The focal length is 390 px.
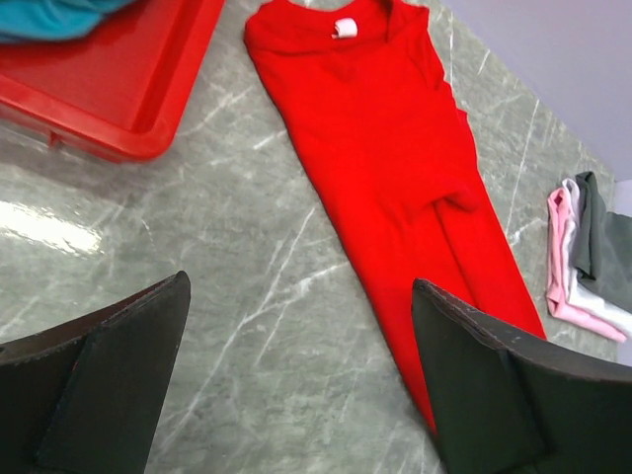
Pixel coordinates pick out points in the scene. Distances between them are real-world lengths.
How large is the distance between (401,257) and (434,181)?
0.105 m

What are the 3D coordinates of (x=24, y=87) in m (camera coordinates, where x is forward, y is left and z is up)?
(0.185, 0.140, 0.074)

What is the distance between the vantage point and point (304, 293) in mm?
352

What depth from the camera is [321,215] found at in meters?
0.373

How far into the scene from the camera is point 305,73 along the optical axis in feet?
1.229

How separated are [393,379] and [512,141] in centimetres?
42.2

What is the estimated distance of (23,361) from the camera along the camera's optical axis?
67 mm

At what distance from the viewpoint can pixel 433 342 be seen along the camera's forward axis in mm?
122

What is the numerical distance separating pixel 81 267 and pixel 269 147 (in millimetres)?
180

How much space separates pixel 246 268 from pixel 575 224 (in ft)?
1.815

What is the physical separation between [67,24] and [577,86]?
0.719 m

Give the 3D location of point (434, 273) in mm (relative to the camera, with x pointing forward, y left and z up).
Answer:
(448, -138, -39)

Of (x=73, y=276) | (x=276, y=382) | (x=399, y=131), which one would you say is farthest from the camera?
(x=399, y=131)

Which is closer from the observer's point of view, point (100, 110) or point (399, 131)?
point (100, 110)

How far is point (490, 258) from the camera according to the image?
511mm

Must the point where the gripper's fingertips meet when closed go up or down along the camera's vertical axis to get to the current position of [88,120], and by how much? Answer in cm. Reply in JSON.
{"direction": "up", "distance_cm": 7.9}

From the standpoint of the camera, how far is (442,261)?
1.506 ft

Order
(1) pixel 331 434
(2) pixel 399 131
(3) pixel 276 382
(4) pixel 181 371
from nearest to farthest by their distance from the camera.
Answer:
(4) pixel 181 371
(3) pixel 276 382
(1) pixel 331 434
(2) pixel 399 131

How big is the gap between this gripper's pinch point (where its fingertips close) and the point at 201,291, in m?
0.173

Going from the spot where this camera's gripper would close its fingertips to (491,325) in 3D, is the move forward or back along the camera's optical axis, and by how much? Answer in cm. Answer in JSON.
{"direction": "back", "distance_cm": 5.3}

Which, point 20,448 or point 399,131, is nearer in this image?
point 20,448

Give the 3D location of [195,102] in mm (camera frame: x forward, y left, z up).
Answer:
(316, 98, 113)

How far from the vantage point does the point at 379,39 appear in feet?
1.447

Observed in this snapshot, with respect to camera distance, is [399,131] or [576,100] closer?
[399,131]

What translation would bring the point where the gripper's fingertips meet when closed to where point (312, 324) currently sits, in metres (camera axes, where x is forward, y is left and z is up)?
(0.204, -0.004, -0.060)

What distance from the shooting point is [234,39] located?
343 mm

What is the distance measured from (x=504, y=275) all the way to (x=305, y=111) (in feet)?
1.156
